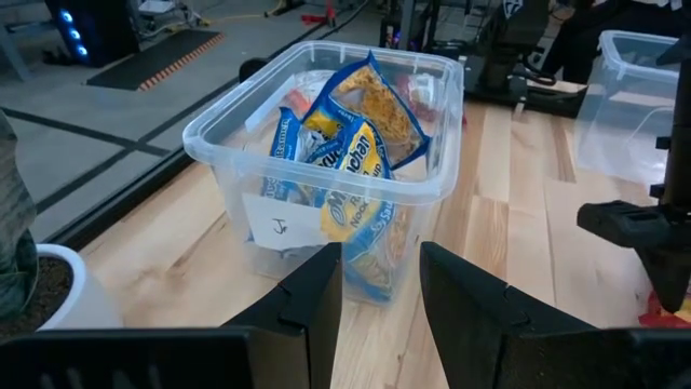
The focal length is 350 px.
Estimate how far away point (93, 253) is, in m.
0.35
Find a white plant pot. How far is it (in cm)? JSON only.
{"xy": [90, 311], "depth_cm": 23.7}
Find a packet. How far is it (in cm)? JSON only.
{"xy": [358, 90], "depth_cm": 38.6}
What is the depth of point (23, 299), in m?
0.22
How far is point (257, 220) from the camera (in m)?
0.28
